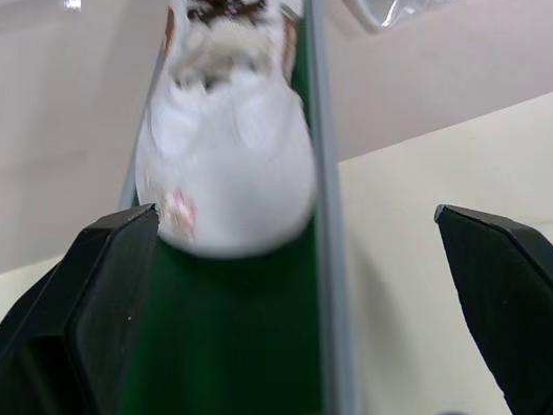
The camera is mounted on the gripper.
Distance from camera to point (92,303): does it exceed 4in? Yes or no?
No.
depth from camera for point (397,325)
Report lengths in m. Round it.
0.19
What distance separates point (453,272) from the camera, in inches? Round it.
4
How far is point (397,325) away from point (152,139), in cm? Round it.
13
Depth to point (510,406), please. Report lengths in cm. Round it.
8
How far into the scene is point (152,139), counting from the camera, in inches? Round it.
6
